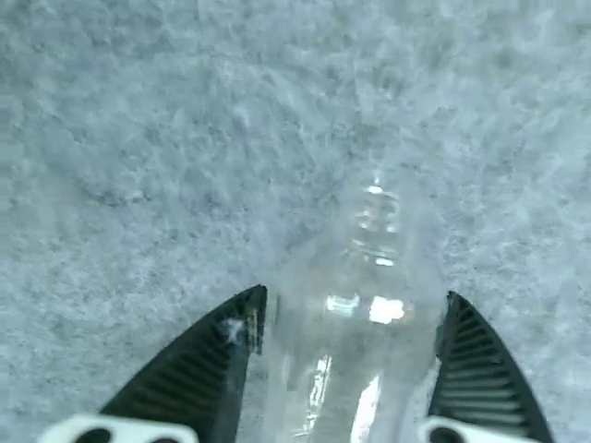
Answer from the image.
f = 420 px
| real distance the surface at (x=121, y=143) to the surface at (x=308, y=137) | 50 mm |
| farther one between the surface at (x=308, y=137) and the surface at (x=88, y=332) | The surface at (x=88, y=332) |
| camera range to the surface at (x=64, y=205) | 120 mm |
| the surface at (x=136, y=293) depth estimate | 133 mm |
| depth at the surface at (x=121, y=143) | 111 mm |
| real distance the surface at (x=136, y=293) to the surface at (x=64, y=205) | 34 mm |
